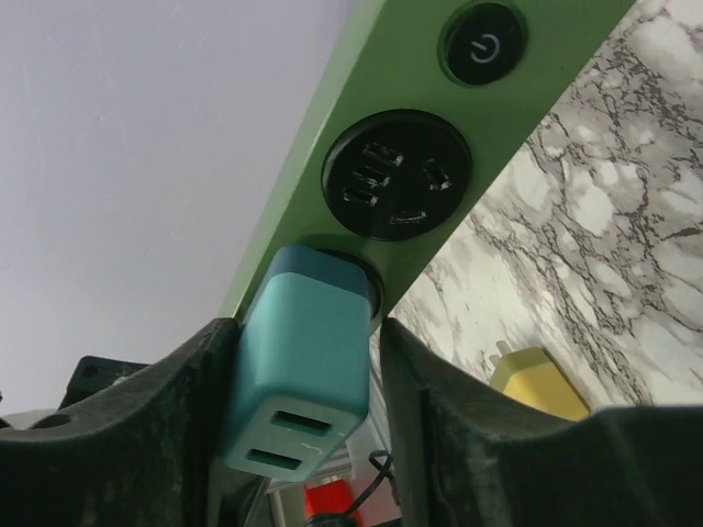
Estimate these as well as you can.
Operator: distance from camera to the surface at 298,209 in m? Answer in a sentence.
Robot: It's roughly 0.121 meters from the lens.
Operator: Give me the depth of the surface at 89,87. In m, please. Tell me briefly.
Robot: Roughly 0.420 meters.
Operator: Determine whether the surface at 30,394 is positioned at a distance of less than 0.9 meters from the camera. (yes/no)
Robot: yes
